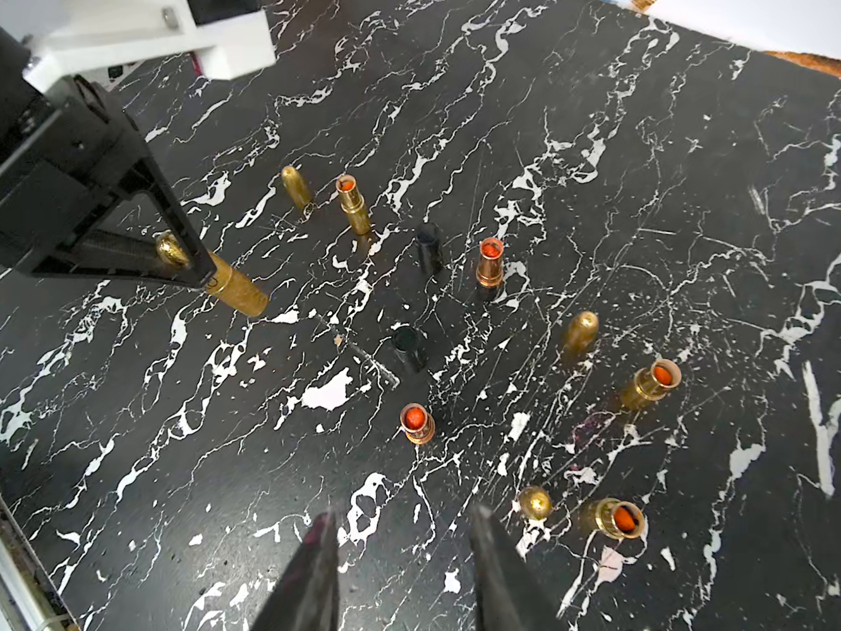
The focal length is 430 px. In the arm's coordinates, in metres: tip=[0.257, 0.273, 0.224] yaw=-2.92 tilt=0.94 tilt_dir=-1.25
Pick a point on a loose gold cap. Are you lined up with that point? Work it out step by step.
Loose gold cap: at (536, 501)
Going straight down, the gripper lands at: (451, 524)
Gap right in the picture ≈ 0.054 m
Gap up in the picture ≈ 0.013 m
Picture right, in the arm's axes = (cos(yaw), sin(yaw)) = (cos(-2.92), sin(-2.92)) = (-0.976, -0.220)
Picture up, in the arm's axes = (-sin(yaw), cos(yaw)) = (0.220, -0.976)
Move = gap right × picture right + gap up × picture up = 0.054 × (-0.976, -0.220) + 0.013 × (0.220, -0.976) = (-0.050, -0.025) m
Goal = tip + move = (0.257, 0.273) + (-0.050, -0.025) = (0.207, 0.248) m
Distance to move = √((-0.050)² + (-0.025)²) = 0.056 m
Lined up (within 0.02 m)? 0.056 ≥ 0.02, so no
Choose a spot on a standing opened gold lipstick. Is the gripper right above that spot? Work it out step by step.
Standing opened gold lipstick: at (612, 517)
Going straight down, the gripper lands at: (451, 524)
Gap right in the picture ≈ 0.096 m
Gap up in the picture ≈ 0.005 m
Picture right, in the arm's axes = (cos(yaw), sin(yaw)) = (cos(-2.92), sin(-2.92)) = (-0.976, -0.220)
Picture up, in the arm's axes = (-sin(yaw), cos(yaw)) = (0.220, -0.976)
Move = gap right × picture right + gap up × picture up = 0.096 × (-0.976, -0.220) + 0.005 × (0.220, -0.976) = (-0.093, -0.026) m
Goal = tip + move = (0.257, 0.273) + (-0.093, -0.026) = (0.164, 0.247) m
Distance to move = √((-0.093)² + (-0.026)²) = 0.097 m
Lined up (within 0.02 m)? 0.097 ≥ 0.02, so no
